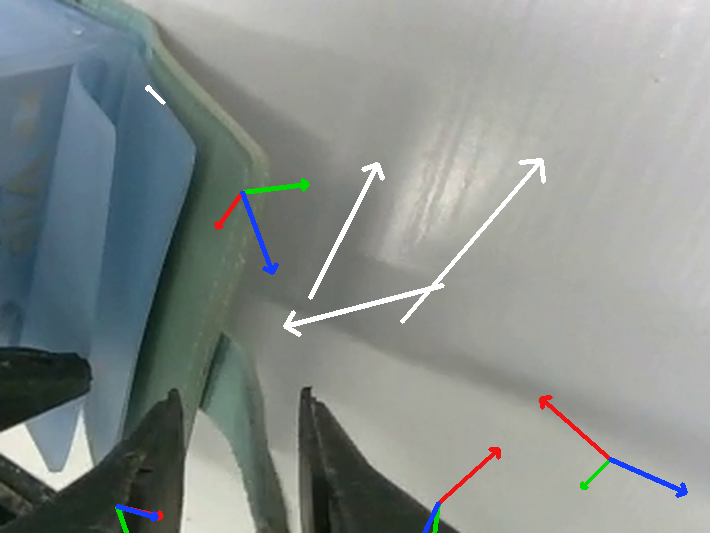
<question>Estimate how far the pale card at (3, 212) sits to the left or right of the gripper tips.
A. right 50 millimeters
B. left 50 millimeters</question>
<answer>B. left 50 millimeters</answer>
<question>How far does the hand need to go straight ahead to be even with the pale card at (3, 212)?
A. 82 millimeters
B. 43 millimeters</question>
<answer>B. 43 millimeters</answer>
